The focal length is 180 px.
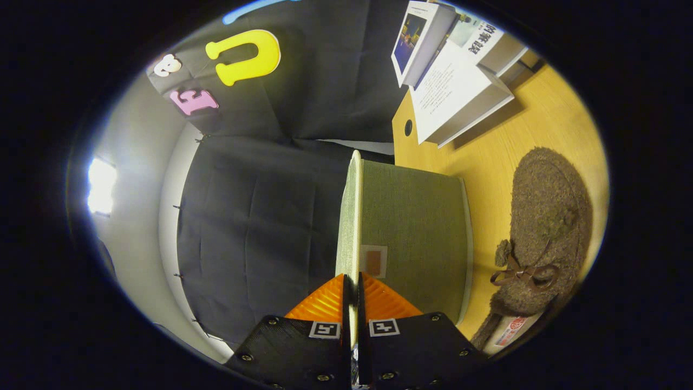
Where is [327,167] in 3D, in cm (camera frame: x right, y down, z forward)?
(-13.1, -22.0, 95.3)

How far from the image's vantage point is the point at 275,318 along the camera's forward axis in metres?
0.064

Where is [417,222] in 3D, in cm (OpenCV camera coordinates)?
(7.8, 2.8, 19.8)

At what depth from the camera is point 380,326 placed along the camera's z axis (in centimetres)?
6.2

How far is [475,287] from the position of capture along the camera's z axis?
0.173 m

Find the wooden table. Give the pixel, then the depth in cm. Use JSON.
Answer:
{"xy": [487, 163], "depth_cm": 18.1}

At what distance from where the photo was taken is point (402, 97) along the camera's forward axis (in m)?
0.523

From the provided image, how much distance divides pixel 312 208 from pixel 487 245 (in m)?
0.846

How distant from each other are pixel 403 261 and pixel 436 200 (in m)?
0.101

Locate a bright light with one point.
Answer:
(99, 187)

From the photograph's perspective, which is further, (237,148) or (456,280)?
(237,148)

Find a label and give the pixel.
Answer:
(509, 331)

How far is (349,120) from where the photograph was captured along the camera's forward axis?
743 mm

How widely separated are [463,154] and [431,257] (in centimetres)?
19.0

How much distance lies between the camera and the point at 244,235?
88.2cm

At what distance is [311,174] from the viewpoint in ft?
3.108

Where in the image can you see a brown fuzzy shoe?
[547,216]

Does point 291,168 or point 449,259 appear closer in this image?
point 449,259

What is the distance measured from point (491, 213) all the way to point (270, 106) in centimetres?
91.6

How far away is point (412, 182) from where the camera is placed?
0.214m

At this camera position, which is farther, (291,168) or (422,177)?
(291,168)
